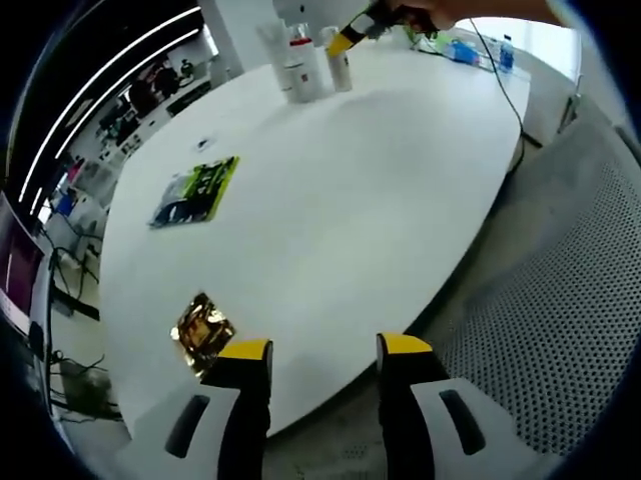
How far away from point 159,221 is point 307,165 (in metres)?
0.239

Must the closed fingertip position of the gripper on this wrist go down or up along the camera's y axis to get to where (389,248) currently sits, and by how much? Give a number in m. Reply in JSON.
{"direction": "up", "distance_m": 0.044}

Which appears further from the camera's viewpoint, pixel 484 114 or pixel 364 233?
pixel 484 114

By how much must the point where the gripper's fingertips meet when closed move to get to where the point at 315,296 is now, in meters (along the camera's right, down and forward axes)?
(-0.004, -0.008, 0.034)

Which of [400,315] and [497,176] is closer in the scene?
[400,315]

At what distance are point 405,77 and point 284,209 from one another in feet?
1.474

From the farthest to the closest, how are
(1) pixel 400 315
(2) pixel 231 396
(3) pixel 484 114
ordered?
(3) pixel 484 114 → (1) pixel 400 315 → (2) pixel 231 396

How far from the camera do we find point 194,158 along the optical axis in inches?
13.00

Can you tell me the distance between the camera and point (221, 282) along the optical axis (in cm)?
18.1

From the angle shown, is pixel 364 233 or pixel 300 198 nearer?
pixel 364 233

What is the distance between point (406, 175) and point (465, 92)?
0.356 meters

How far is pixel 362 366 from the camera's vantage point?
126mm

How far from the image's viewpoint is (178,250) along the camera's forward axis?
0.215m

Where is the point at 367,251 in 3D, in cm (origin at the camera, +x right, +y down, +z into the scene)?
(3.4, 0.9, 16.9)

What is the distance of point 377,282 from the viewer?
0.506 ft

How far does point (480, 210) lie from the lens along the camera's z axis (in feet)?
0.539

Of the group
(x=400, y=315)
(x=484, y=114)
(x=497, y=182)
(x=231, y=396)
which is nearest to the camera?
(x=231, y=396)

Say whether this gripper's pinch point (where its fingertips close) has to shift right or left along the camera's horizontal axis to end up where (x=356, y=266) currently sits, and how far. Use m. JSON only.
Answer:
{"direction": "right", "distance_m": 0.027}

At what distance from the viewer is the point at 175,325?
0.542 feet

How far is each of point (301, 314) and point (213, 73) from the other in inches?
92.58

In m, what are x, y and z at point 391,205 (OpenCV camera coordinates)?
(0.061, -0.032, 0.187)

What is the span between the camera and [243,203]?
22.7cm

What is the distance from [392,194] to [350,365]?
0.502 feet

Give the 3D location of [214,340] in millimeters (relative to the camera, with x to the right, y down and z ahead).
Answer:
(-95, 87, 152)

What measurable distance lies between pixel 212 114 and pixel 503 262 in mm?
690

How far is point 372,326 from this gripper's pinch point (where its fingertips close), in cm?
4.1

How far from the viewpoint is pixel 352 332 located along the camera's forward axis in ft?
0.458
